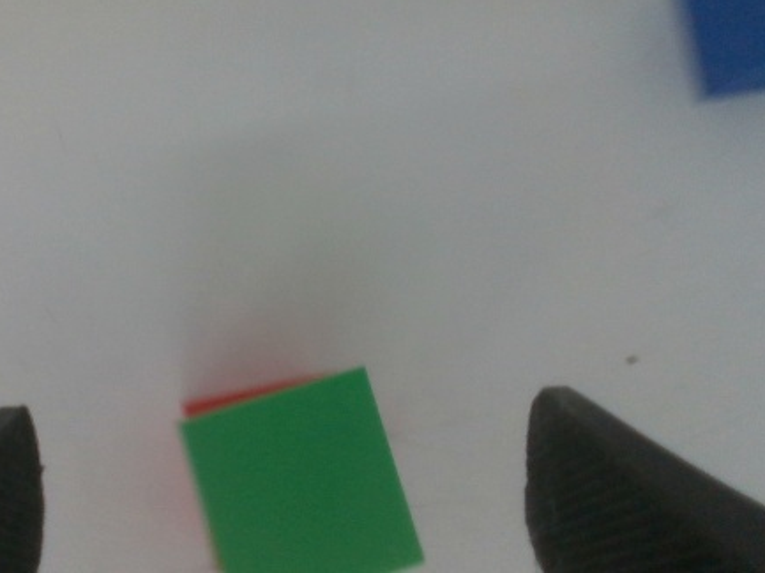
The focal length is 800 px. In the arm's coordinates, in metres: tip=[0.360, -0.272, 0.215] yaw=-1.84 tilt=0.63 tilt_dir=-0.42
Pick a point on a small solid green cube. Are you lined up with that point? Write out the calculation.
Small solid green cube: at (304, 501)
Where the gripper would land if lowered straight down: (264, 454)
Error right in the image: about 0.008 m
Error up in the image: about -0.011 m
Image right, in the arm's axes = (cos(yaw), sin(yaw)) = (cos(-1.84), sin(-1.84)) = (-0.266, -0.964)
Image up, in the arm's axes = (-sin(yaw), cos(yaw)) = (0.964, -0.266)
Move = error right * image right + error up * image up = 0.008 * (-0.266, -0.964) + (-0.011) * (0.964, -0.266) = (-0.013, -0.005) m
Target = tip + move = (0.360, -0.272) + (-0.013, -0.005) = (0.347, -0.277) m
Length of the move = sqrt((-0.013)^2 + (-0.005)^2) = 0.014 m
Lined up (within 0.02 m)? 0.014 < 0.02, so yes
